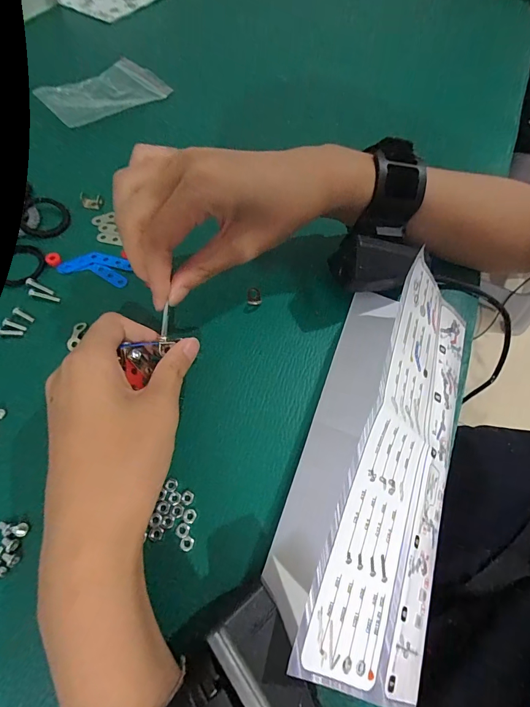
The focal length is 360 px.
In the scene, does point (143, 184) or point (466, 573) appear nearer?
point (143, 184)

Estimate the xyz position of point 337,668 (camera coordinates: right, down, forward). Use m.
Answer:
(0.029, 0.125, 0.145)

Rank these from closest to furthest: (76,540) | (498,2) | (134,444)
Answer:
(76,540)
(134,444)
(498,2)

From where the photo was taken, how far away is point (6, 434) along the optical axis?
0.213 metres

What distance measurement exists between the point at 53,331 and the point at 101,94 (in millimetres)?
293

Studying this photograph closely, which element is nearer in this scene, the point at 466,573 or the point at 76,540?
the point at 76,540

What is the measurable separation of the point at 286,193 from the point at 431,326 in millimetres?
122

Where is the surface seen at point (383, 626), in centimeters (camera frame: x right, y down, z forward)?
(5.2, 12.0, 16.0)

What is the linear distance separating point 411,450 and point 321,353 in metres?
0.091

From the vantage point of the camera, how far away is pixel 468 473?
340 mm

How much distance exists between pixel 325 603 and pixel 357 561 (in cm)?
2.3

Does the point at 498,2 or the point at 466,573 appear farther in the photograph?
the point at 498,2

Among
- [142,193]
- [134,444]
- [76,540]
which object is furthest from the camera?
[142,193]

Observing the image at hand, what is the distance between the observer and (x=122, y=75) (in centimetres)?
39.6

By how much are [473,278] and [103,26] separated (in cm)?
57.7

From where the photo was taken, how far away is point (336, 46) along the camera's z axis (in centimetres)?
89.2

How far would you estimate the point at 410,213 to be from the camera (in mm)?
244

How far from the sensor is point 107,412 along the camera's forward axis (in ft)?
0.545

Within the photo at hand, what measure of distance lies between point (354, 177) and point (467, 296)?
0.139 metres

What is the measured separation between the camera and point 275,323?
0.867 feet

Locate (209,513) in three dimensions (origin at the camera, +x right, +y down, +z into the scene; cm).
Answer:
(-3.1, 8.9, 20.1)

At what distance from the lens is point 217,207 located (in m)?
0.187

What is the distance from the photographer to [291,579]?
187 millimetres
